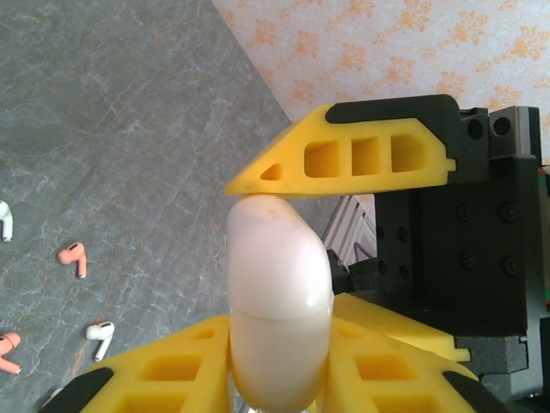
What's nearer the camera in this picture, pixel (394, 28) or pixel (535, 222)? Pixel (535, 222) is in front.
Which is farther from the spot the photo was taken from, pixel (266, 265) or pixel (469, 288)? It would be pixel (469, 288).
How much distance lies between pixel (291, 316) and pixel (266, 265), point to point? About 0.4 in.
